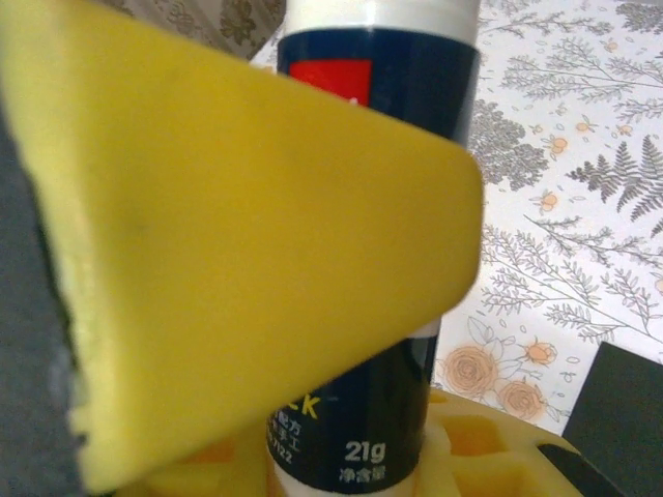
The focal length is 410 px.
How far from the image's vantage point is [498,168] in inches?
15.12

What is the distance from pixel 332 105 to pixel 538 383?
332mm

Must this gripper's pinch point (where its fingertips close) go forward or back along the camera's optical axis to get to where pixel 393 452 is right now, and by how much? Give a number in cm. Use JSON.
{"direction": "back", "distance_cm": 3.8}

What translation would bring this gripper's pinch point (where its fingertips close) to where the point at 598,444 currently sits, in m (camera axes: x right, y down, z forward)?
(0.179, 0.099, 0.180)

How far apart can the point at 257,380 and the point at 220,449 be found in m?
0.043

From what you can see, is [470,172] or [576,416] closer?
[470,172]

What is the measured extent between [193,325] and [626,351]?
13.68 inches

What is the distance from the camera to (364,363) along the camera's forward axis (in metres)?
0.050

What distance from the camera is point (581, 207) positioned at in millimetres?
340

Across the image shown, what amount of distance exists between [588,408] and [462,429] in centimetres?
27.7

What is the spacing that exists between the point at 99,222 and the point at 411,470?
2.22 inches

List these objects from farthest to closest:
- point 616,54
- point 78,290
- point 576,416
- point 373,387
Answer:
point 616,54 → point 576,416 → point 373,387 → point 78,290

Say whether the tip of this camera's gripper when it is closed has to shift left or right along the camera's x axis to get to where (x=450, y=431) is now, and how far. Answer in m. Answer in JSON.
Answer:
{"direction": "right", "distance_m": 0.019}

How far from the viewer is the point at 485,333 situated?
0.330m

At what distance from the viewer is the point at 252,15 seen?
26.03 inches

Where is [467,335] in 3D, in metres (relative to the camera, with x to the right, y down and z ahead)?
(0.111, 0.073, 0.335)

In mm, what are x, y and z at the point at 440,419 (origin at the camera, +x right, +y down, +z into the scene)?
(19, 31, 72)

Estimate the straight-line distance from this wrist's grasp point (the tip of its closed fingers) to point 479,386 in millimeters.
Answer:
261

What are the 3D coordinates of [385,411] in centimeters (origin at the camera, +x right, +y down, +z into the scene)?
(0.7, 2.1, 5.3)

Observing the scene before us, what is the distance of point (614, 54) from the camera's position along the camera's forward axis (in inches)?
15.13

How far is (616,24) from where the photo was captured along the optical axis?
0.396 meters

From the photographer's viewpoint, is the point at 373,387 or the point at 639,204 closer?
the point at 373,387

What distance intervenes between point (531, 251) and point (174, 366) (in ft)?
1.189

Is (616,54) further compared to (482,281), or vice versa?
(616,54)

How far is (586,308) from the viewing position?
309 millimetres

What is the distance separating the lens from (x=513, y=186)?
1.217ft

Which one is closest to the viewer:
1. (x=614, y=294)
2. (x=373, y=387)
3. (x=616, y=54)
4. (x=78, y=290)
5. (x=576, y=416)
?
(x=78, y=290)
